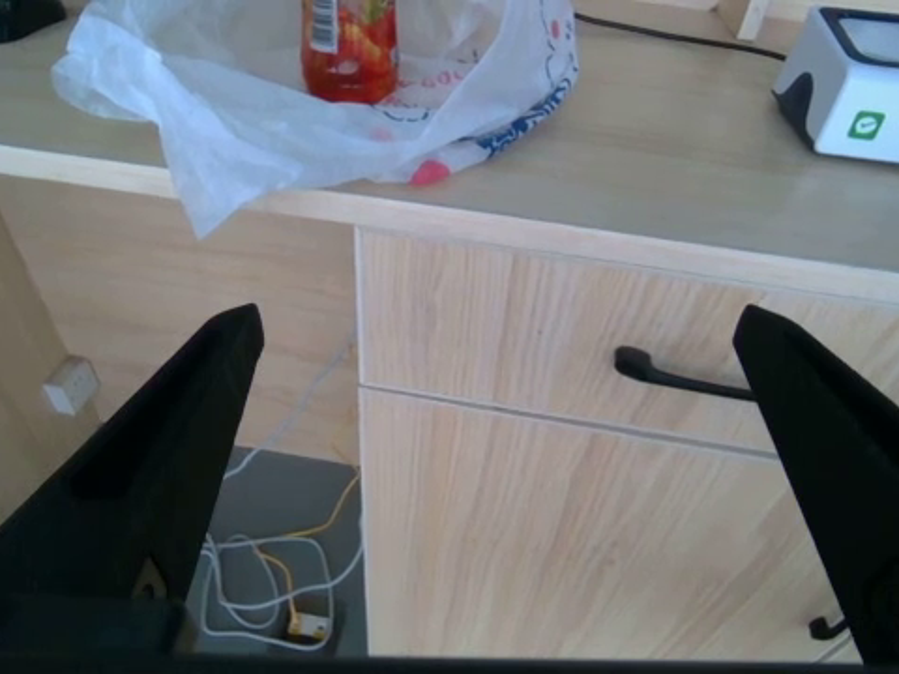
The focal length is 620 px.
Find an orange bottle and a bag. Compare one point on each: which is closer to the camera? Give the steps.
Orange bottle: pixel (349, 40), depth ≈ 39.3 cm
Bag: pixel (182, 64), depth ≈ 28.7 cm
Depths: 28.7 < 39.3
Answer: bag
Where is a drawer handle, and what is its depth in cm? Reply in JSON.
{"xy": [632, 358], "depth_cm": 37.8}
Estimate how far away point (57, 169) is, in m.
0.351
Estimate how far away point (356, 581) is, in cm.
114.8
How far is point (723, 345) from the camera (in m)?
0.371
